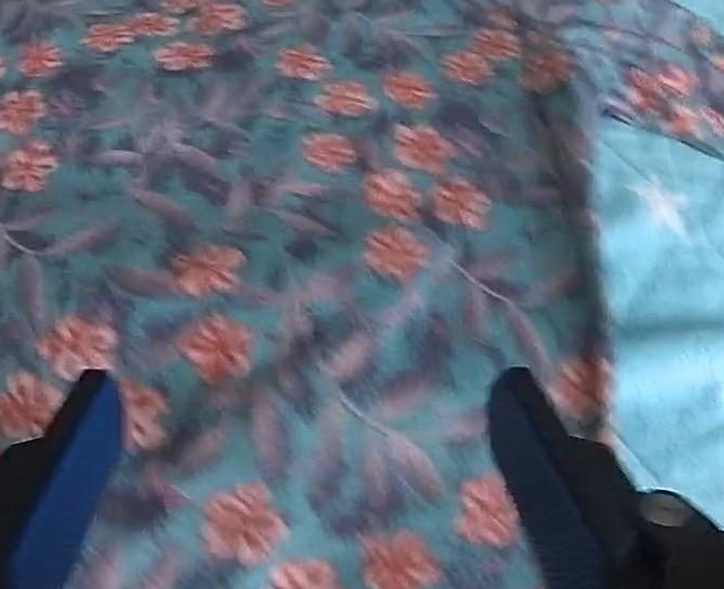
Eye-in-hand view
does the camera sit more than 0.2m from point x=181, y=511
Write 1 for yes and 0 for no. 0
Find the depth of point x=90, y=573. about 13cm
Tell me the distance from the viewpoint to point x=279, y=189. about 19cm
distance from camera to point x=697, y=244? about 22cm
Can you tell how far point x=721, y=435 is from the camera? about 18cm
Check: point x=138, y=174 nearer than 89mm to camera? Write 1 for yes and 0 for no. 0
